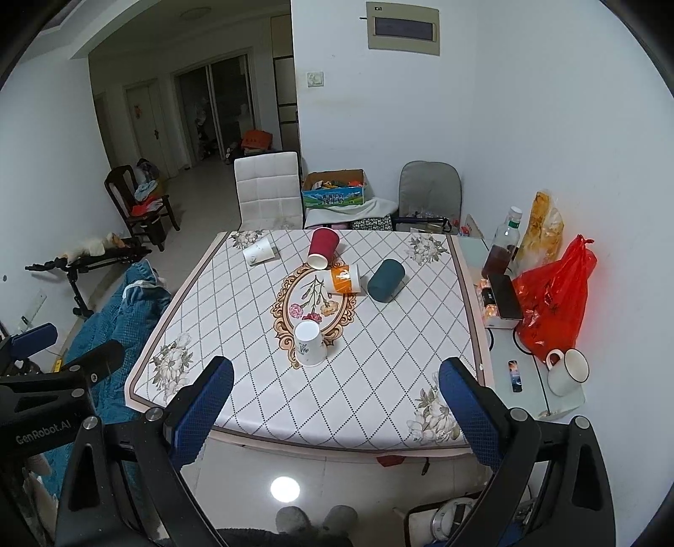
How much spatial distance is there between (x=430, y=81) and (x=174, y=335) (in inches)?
65.27

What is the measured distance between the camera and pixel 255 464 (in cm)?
104.6

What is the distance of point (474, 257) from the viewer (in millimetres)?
923

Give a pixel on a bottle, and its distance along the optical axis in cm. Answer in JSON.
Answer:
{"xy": [501, 248], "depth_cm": 70.5}

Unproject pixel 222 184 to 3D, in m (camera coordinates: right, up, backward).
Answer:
(-1.694, 1.484, -3.341)

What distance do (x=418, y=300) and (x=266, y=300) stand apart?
1.544 ft

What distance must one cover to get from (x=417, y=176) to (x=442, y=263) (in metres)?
0.81

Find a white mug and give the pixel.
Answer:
[567, 373]

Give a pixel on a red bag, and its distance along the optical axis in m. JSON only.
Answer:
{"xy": [552, 303], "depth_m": 0.505}

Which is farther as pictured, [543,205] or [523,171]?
[523,171]

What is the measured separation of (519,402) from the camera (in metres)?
0.49

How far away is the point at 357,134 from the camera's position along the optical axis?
1.33 metres

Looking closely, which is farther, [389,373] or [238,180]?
[238,180]

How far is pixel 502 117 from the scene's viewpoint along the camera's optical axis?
2.564 ft

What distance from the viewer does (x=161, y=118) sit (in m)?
3.21

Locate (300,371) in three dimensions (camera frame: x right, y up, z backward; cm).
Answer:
(-9.0, -21.7, -61.2)

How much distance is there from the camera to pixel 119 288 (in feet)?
3.63

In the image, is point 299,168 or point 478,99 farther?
point 299,168

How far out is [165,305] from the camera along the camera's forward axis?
1203 mm

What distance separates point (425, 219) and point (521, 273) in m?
0.83
